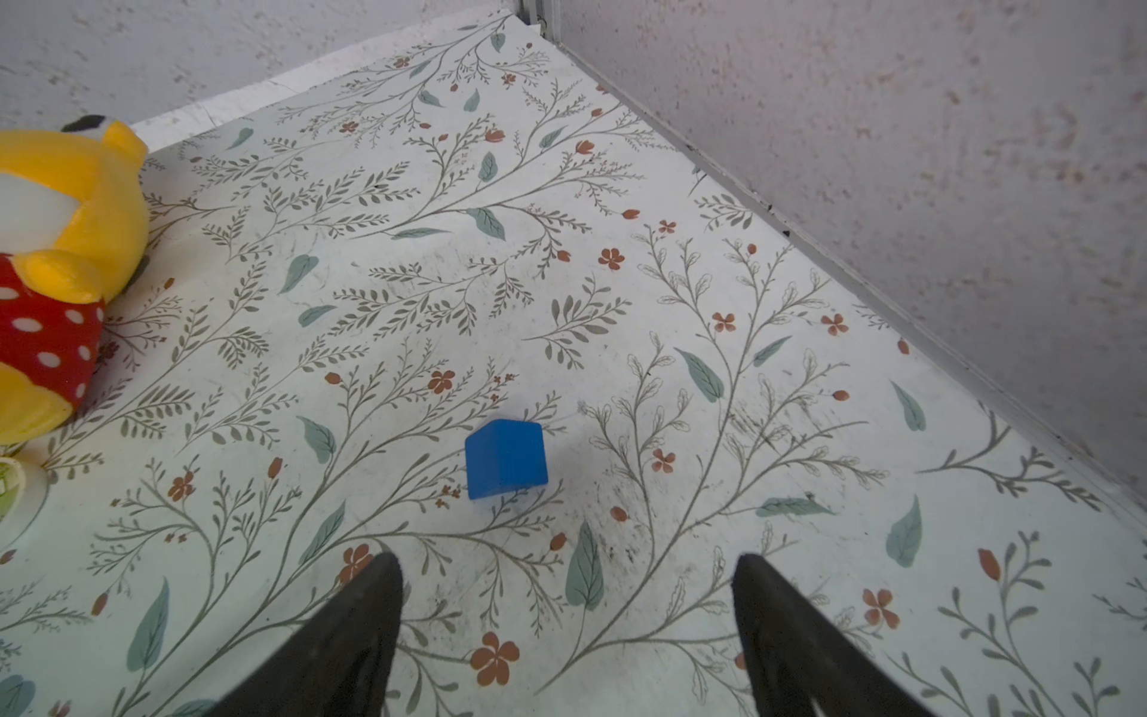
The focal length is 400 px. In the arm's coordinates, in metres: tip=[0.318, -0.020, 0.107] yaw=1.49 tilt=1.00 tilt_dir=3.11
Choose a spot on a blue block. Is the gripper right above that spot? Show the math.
Blue block: pixel (507, 458)
Where the gripper would land: (587, 592)
Offset right in the image ≈ -0.036 m
Offset up in the image ≈ 0.050 m
Image right, in the arm's axes = (cos(yaw), sin(yaw)) = (cos(1.49), sin(1.49)) = (0.081, 0.997)
Image up, in the arm's axes = (-sin(yaw), cos(yaw)) = (-0.997, 0.081)
Move = offset right · image right + offset up · image up = -0.036 · (0.081, 0.997) + 0.050 · (-0.997, 0.081) = (-0.053, -0.032) m
Goal = tip + move = (0.318, -0.020) + (-0.053, -0.032) = (0.265, -0.052) m
Length of the move = √((-0.053)² + (-0.032)²) = 0.062 m
Lined up (within 0.02 m)? 0.062 ≥ 0.02, so no
